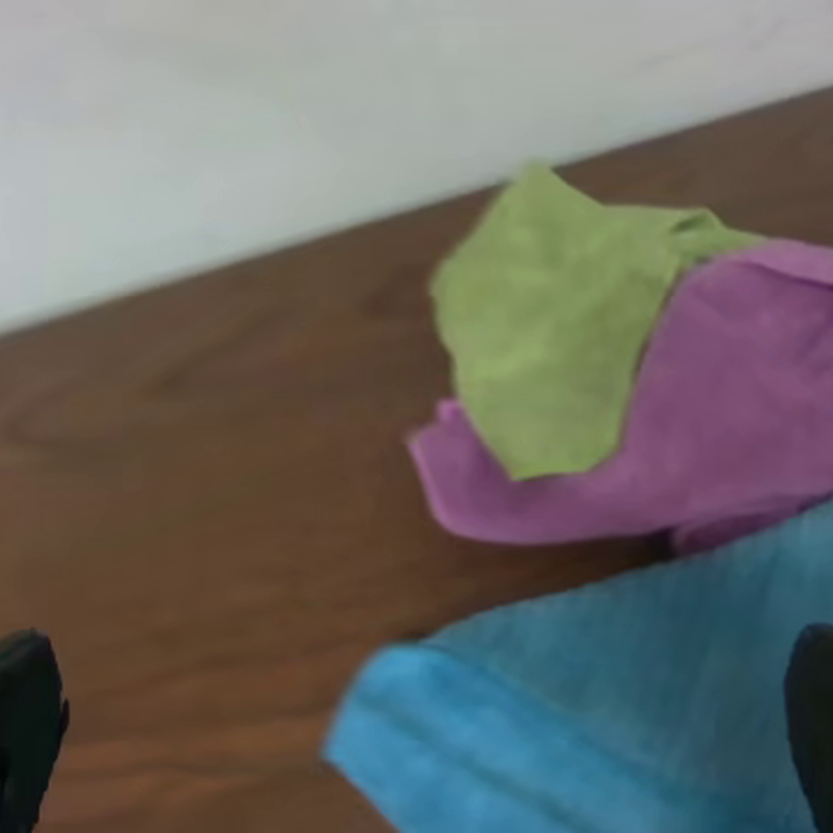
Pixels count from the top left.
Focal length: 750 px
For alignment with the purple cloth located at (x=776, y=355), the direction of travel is right.
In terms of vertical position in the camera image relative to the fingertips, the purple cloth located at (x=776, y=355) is further up.
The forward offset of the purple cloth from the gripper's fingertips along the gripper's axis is 22.2 centimeters.
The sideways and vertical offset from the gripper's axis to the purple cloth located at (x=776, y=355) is 15.0 centimeters to the right and 3.6 centimeters down.
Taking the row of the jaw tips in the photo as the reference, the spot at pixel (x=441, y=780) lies below it.
